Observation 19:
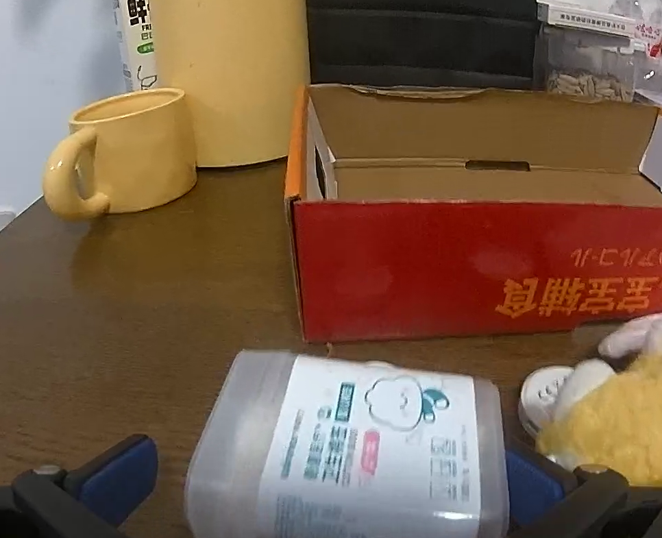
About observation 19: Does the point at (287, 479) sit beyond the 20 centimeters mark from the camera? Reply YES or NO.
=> NO
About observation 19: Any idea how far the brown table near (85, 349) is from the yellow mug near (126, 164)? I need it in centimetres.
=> 16.3
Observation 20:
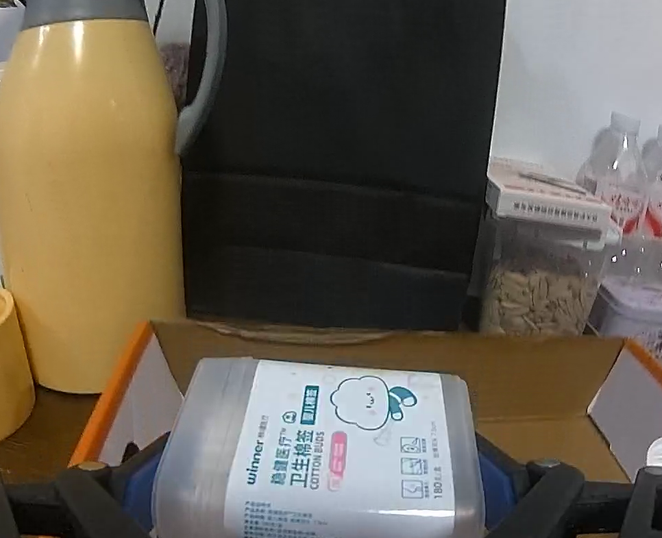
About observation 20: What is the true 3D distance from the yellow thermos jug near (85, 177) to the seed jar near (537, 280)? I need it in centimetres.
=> 34.9
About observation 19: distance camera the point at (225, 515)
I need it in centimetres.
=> 11.4
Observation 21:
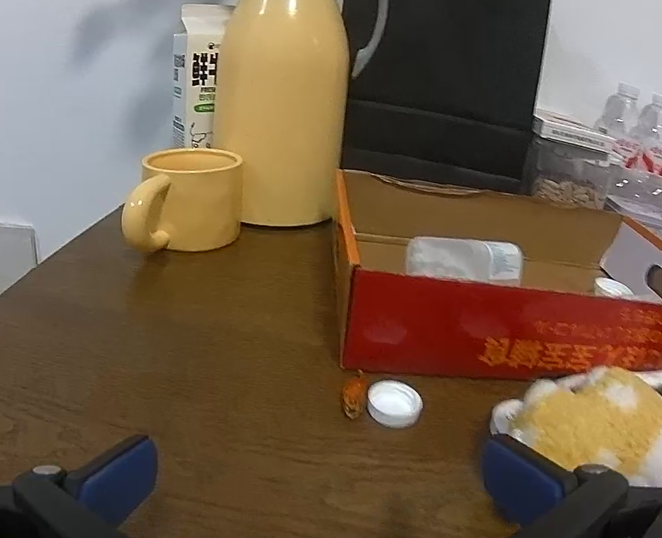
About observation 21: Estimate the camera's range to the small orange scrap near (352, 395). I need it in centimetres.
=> 27.5
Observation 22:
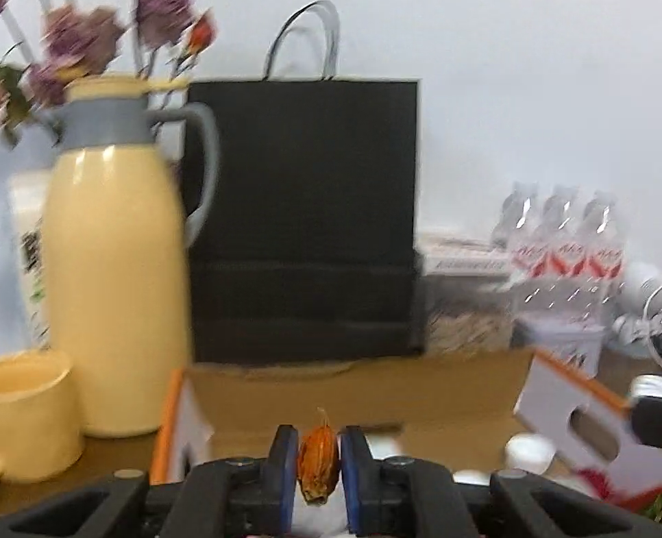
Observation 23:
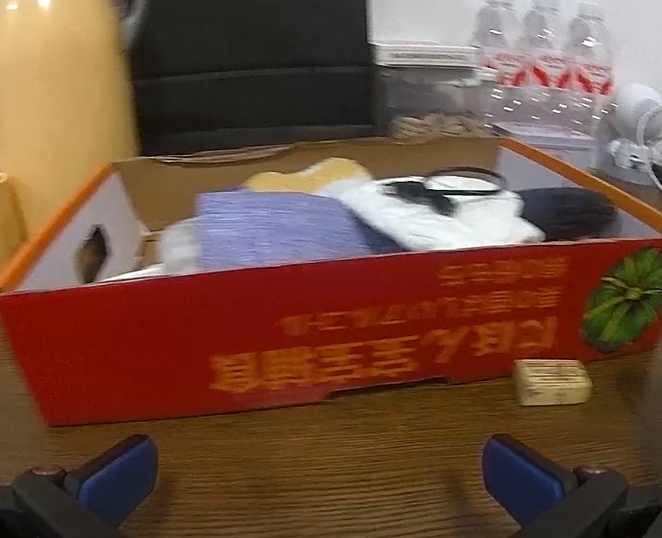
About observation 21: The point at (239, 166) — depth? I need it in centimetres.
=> 45.1
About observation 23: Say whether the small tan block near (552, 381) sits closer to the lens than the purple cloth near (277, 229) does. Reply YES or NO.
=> YES
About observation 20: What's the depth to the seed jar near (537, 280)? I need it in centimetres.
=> 40.5
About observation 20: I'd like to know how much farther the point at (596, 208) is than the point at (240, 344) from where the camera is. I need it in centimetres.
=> 5.8
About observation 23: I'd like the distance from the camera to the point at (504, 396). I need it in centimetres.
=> 21.6
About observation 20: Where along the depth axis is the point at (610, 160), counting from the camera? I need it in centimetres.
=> 45.9
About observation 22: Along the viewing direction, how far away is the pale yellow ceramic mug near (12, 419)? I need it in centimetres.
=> 31.0
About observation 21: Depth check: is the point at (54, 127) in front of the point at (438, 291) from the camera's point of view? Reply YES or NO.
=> NO
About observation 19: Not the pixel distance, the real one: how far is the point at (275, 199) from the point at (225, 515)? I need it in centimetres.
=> 27.5
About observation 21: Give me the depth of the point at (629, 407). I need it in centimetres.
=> 21.0
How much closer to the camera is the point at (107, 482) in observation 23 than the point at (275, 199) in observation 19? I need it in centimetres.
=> 26.1
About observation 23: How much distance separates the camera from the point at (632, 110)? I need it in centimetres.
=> 54.3
